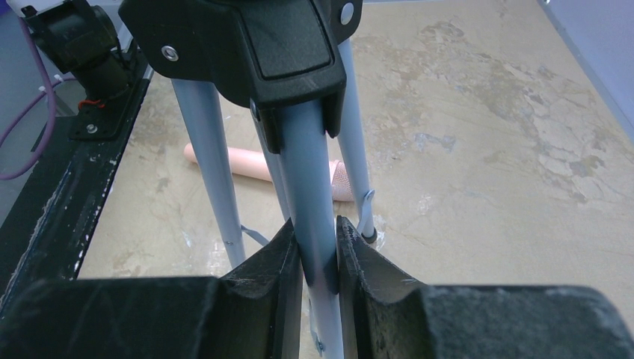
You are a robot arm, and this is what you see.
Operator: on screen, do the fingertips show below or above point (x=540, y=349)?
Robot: Above
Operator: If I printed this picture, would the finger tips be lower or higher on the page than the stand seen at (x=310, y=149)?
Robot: Lower
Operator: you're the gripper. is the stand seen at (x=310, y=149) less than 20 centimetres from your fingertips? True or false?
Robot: True
